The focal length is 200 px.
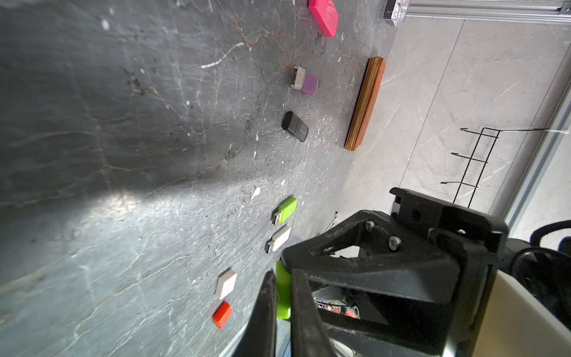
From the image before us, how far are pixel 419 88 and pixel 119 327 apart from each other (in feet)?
2.882

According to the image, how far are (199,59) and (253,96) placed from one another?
0.047 metres

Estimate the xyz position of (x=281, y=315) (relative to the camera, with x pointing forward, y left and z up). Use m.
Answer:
(0.083, 0.001, -0.056)

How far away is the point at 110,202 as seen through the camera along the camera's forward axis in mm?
80

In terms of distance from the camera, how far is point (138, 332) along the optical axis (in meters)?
0.114

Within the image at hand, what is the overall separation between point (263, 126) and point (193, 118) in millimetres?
63

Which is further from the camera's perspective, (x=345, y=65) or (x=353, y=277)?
(x=345, y=65)

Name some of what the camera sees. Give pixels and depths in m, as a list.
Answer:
- loose white cap [226, 283]: 0.174 m
- small lime-green plastic cap [283, 301]: 0.084 m
- lime-green plastic usb drive [286, 210]: 0.246 m
- white usb drive [278, 239]: 0.259 m
- loose red cap [222, 315]: 0.187 m

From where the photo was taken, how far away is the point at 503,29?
1.934 ft

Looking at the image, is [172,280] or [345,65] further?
[345,65]

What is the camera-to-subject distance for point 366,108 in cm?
43.6

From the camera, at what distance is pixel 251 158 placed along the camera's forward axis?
0.157 m

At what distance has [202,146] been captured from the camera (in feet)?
0.367

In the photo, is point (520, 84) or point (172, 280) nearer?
point (172, 280)

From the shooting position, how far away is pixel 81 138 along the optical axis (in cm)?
6.6

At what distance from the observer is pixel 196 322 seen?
0.540 feet

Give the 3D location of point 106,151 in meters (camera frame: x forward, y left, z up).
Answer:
(0.074, 0.066, 0.006)

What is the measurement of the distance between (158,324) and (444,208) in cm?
18.3
